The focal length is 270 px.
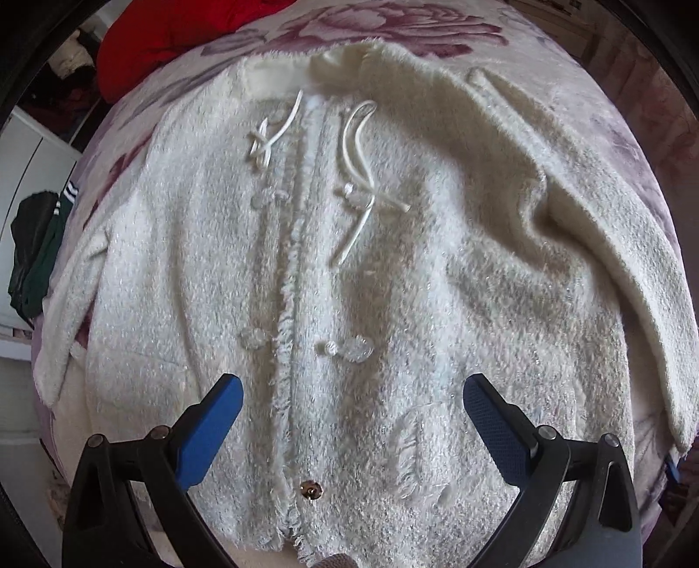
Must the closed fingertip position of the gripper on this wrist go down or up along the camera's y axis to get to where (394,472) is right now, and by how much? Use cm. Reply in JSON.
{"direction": "down", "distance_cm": 6.4}

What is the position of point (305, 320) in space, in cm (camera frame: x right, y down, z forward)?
(-3.2, 1.6, 16.8)

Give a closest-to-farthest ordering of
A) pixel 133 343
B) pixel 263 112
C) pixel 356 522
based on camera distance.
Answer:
1. pixel 356 522
2. pixel 133 343
3. pixel 263 112

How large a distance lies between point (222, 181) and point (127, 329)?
0.519ft

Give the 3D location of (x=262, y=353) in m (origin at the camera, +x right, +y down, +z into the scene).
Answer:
(-0.060, 0.037, 0.161)

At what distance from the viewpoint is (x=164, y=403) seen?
0.150 meters

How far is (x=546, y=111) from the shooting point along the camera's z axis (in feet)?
0.534

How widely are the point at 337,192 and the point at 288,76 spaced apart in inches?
7.88

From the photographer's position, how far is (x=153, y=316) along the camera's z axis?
173mm

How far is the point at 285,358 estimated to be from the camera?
0.159m

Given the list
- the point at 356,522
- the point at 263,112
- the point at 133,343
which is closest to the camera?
the point at 356,522

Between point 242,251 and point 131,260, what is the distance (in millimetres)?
136

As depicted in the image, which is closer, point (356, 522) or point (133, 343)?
point (356, 522)

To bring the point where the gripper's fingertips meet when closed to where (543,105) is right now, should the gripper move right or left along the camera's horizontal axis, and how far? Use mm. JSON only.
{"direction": "right", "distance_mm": 184}

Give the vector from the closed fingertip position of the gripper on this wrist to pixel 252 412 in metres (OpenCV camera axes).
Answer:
(-0.065, 0.039, 0.018)

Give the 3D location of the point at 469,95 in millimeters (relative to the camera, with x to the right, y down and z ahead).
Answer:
(98, -173, 169)

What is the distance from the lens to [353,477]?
0.127 meters

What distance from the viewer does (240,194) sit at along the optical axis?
201mm

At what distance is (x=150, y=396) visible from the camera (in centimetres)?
15.3

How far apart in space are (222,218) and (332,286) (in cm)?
11.1

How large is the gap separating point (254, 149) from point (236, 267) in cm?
12.3

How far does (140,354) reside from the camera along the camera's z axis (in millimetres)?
164

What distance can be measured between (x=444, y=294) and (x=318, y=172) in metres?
0.137

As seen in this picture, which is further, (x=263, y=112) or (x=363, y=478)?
(x=263, y=112)

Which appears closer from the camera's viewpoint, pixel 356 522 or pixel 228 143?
pixel 356 522

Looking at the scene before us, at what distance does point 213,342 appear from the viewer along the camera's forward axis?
164mm

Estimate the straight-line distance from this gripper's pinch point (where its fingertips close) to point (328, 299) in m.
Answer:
0.056
